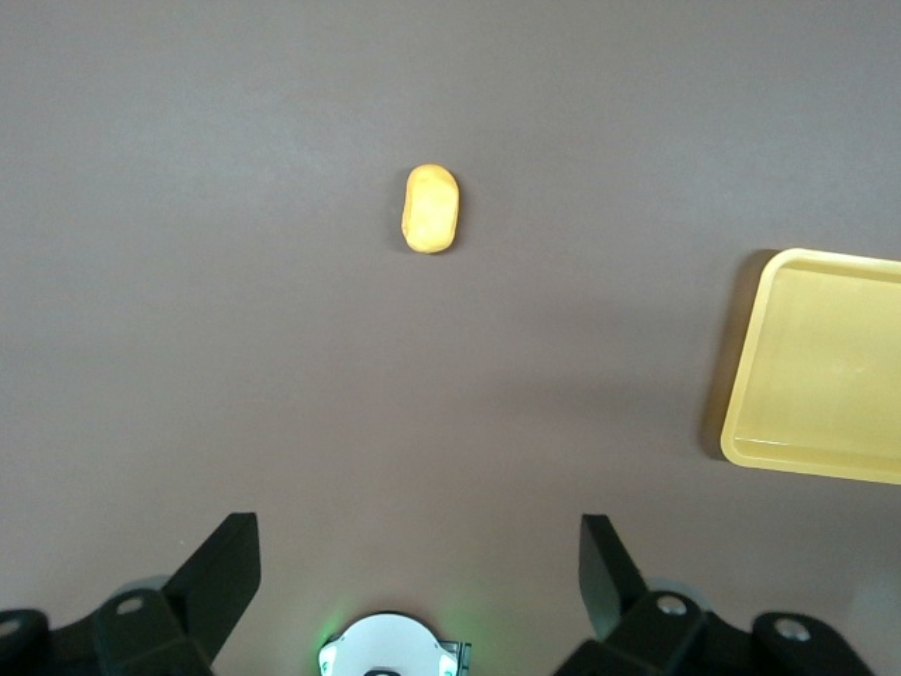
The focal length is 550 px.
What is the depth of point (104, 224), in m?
0.624
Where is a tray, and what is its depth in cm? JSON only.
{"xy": [814, 404], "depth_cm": 65.8}
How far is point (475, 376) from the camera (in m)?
0.656
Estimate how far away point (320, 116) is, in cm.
59.6
